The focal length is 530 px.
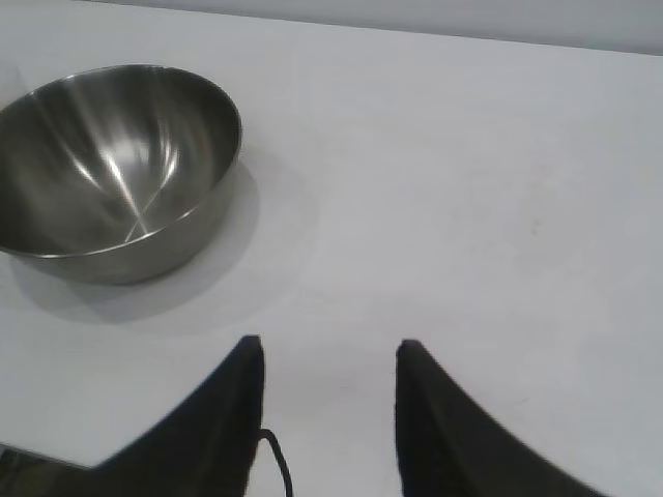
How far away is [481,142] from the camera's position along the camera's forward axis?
0.503 metres

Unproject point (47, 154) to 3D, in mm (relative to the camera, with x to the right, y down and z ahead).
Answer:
(-240, -69, 447)

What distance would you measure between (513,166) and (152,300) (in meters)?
0.328

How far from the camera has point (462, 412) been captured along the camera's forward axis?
90mm

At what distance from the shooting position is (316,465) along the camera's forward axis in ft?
1.054

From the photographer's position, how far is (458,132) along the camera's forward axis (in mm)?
514

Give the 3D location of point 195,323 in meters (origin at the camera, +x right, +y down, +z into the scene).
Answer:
(-0.102, 0.063, 0.389)

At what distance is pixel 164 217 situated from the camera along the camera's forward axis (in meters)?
0.469

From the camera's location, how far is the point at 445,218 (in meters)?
0.445

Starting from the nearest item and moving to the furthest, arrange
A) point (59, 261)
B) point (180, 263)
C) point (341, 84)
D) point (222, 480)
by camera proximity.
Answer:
point (222, 480), point (59, 261), point (180, 263), point (341, 84)

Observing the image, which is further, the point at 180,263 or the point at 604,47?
the point at 604,47

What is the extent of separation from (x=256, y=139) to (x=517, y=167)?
24.6 cm

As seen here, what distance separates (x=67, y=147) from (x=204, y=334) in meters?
0.214

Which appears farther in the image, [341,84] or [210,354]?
[341,84]

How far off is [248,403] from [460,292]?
0.321 meters

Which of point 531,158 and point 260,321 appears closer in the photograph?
point 260,321

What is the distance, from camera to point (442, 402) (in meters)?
0.092

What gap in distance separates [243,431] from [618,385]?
328 millimetres

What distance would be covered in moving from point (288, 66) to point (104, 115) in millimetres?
213

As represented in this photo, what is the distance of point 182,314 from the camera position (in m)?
0.394

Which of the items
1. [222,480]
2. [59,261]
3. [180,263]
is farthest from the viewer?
[180,263]

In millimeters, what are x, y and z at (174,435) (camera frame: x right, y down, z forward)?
(-23, 29, 78)

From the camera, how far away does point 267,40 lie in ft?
2.079
